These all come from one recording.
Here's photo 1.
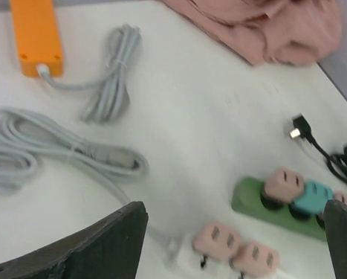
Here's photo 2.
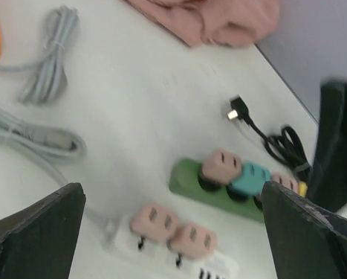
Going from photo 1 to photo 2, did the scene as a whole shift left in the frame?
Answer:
yes
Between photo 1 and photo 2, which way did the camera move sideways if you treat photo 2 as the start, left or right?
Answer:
left
